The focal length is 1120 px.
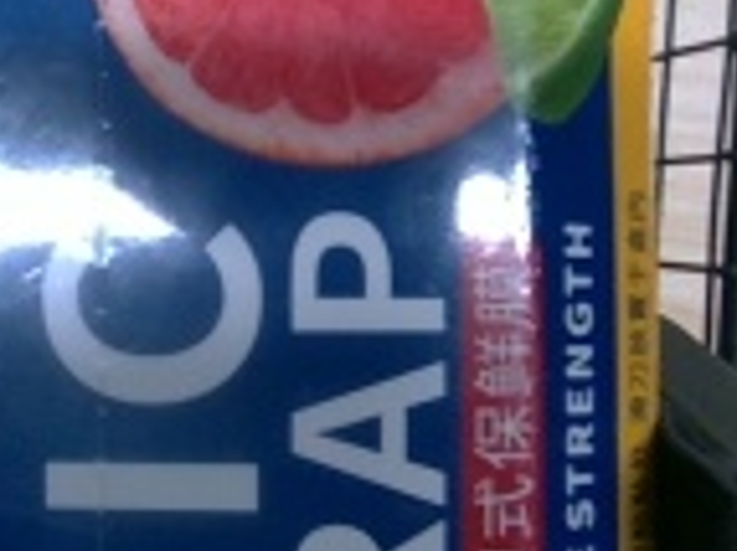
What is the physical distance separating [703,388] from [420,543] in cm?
2.7

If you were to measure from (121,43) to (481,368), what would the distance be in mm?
33

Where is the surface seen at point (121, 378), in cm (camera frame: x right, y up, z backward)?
(-1.7, -0.7, -7.4)

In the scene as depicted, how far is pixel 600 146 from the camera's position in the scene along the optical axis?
0.081 meters

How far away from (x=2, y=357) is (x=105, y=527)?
14 millimetres

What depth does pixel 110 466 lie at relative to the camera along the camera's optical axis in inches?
2.90

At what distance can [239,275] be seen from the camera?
0.247 feet

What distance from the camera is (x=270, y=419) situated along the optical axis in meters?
0.075

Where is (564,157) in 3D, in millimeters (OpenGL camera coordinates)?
(13, 8, -80)

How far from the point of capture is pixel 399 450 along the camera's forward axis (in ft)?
0.252

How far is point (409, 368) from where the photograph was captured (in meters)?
0.077

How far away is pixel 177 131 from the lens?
0.245ft

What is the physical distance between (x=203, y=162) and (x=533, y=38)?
0.078 feet

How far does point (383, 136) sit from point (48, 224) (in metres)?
0.023

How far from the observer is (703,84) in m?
0.220

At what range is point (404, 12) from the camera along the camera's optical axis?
77 mm

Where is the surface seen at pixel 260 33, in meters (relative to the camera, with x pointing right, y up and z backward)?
(-0.007, 0.016, -0.075)

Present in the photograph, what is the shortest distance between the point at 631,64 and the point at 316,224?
0.024m
